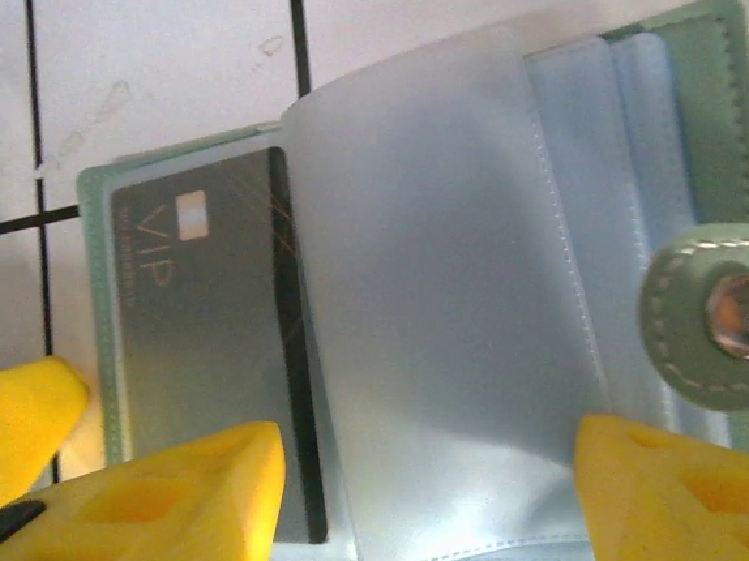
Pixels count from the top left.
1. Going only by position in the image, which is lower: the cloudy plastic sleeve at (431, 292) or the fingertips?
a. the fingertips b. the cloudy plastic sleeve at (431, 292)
a
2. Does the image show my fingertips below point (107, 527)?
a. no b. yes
a
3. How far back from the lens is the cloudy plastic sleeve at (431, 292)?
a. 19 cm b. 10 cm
b
